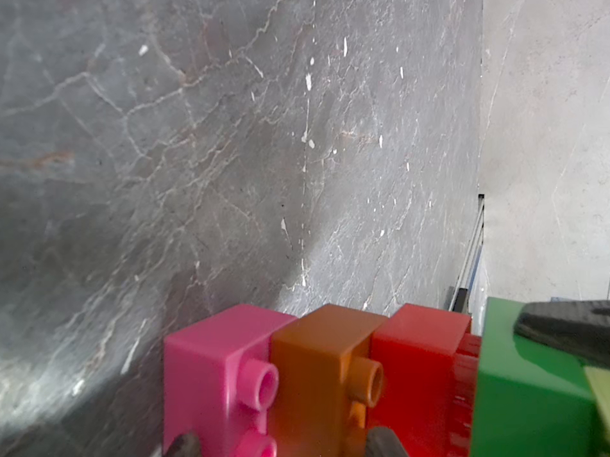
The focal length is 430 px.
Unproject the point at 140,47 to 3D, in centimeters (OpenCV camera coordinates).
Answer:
(-3.4, -3.5, 8.5)

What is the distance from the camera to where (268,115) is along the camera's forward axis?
5.11 inches

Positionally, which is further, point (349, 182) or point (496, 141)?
point (496, 141)

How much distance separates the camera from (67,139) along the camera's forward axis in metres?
0.07

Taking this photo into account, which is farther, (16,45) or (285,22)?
(285,22)

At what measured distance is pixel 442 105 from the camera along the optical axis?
371 mm

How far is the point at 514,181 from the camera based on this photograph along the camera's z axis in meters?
0.68

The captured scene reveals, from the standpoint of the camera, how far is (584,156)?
62.4 centimetres

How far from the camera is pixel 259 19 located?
0.398 ft

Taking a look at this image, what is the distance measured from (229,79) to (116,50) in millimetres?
36

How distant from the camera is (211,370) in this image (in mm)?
91

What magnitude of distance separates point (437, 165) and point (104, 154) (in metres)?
0.33

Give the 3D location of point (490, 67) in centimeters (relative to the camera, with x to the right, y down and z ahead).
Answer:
(25.9, -21.4, 62.3)

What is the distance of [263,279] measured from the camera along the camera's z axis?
0.443 feet

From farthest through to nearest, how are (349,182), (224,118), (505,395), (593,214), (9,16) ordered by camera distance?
(593,214)
(349,182)
(224,118)
(505,395)
(9,16)

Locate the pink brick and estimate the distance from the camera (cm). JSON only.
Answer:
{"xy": [203, 383], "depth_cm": 9.3}

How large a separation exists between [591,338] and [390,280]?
171mm

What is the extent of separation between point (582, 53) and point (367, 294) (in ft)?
1.76
